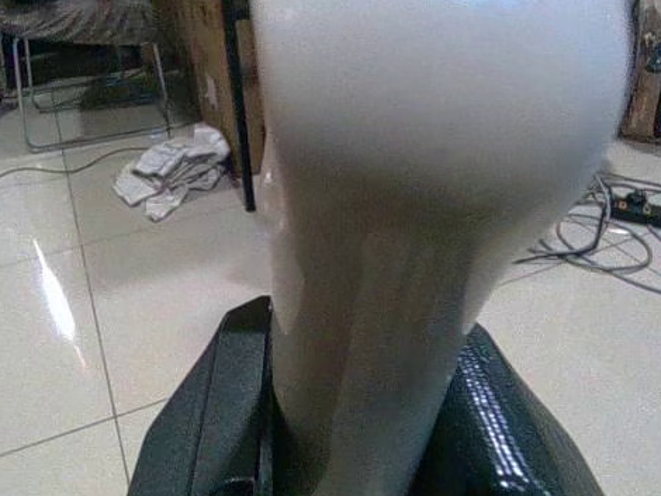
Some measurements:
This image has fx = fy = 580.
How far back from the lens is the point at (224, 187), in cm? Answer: 136.3cm.
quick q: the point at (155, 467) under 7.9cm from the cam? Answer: Yes.
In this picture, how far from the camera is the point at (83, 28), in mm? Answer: 1403mm.
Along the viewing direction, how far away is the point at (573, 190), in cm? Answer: 6.2cm.
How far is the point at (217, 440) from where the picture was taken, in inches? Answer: 2.3in.
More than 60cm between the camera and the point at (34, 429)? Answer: Yes.
